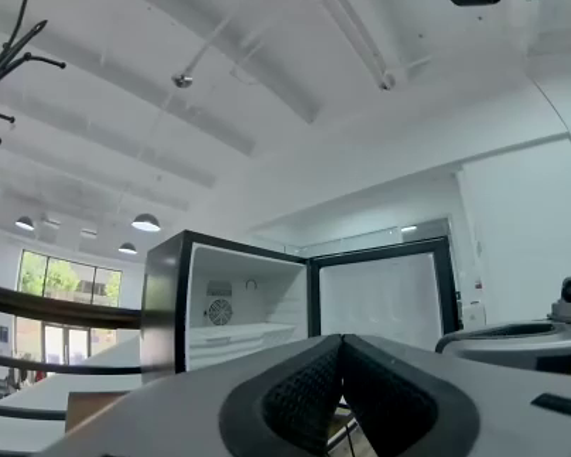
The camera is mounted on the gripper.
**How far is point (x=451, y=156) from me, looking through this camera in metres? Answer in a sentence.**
From where the picture was taken, point (x=451, y=156) is about 1.99 metres away.

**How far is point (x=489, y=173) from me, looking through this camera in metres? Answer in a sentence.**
From where the picture was taken, point (x=489, y=173) is about 1.69 metres away.

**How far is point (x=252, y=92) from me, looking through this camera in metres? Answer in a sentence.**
From where the picture was taken, point (x=252, y=92) is about 3.28 metres away.

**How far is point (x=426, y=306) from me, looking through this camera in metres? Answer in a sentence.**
From where the picture was taken, point (x=426, y=306) is about 0.56 metres away.

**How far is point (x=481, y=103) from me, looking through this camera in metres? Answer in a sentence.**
From where the picture was taken, point (x=481, y=103) is about 1.77 metres away.

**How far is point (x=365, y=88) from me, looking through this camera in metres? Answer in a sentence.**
From where the picture was taken, point (x=365, y=88) is about 2.91 metres away.

